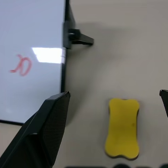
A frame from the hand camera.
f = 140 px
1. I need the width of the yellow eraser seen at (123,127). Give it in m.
0.035 m.
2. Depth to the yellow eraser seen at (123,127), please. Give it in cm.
17.5 cm.
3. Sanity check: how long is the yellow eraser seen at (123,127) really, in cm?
7.1 cm.
